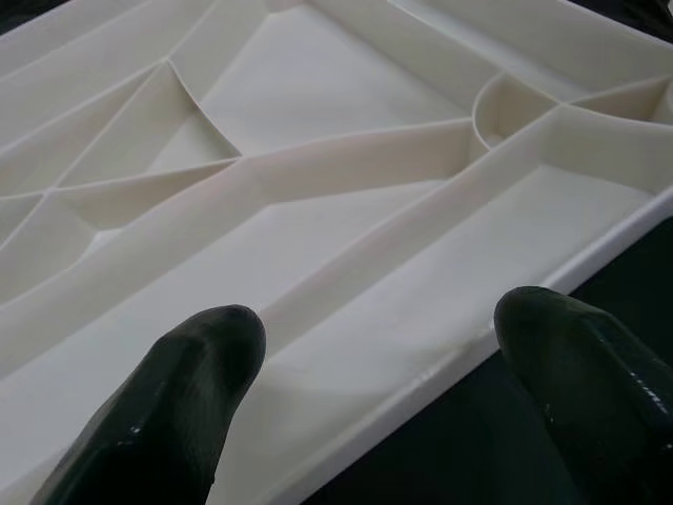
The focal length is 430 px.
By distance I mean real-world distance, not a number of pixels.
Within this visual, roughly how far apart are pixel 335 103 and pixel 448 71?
5.2 centimetres

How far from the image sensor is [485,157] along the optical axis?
14.2cm

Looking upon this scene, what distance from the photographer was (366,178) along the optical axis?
165 millimetres

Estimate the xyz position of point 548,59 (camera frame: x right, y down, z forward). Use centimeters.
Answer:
(8.3, -7.8, 16.9)

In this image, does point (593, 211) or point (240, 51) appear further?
point (240, 51)

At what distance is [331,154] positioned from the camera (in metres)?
0.16

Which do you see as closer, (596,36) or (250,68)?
(596,36)

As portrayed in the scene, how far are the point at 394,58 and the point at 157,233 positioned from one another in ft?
0.45

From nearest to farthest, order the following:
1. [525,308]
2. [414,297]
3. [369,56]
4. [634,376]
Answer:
[634,376] < [525,308] < [414,297] < [369,56]

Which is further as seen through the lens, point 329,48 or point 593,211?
point 329,48

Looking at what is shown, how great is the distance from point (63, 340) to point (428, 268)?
0.13m

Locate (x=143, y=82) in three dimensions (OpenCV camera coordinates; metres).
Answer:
(-0.096, -0.083, 0.207)

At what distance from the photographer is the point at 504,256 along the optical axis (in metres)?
0.14

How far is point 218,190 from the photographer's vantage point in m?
0.16

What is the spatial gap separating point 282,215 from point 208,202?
0.093 feet

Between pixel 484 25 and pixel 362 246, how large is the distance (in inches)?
4.94

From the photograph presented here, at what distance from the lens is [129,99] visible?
7.92 inches

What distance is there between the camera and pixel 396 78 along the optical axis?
19.9cm

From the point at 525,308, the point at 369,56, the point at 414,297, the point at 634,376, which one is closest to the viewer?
the point at 634,376

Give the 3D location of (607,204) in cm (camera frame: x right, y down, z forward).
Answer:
(8.6, -1.6, 13.6)

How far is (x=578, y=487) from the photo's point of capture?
70mm

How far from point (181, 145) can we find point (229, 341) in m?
0.15

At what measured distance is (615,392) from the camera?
0.209 feet
